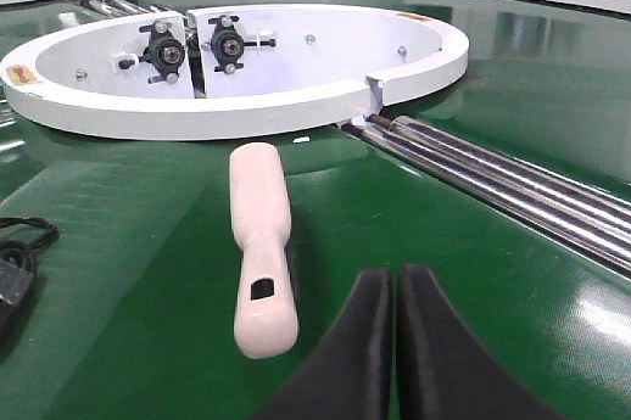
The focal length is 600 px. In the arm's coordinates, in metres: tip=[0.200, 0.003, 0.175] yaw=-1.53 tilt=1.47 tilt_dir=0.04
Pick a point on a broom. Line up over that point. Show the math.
Broom: pixel (258, 235)
Spot straight below the gripper: below the picture
Gap right in the picture ≈ -0.076 m
Gap up in the picture ≈ 0.198 m
Picture right, in the arm's axes = (cos(yaw), sin(yaw)) = (cos(-1.53), sin(-1.53)) = (0.041, -0.999)
Picture up, in the arm's axes = (-sin(yaw), cos(yaw)) = (0.999, 0.041)
Move = gap right × picture right + gap up × picture up = -0.076 × (0.041, -0.999) + 0.198 × (0.999, 0.041) = (0.195, 0.084) m
Goal = tip + move = (0.200, 0.003) + (0.195, 0.084) = (0.395, 0.087) m
Distance to move = √(0.195² + 0.084²) = 0.212 m
Already lined up (within 0.02 m)? 0.212 ≥ 0.02, so no
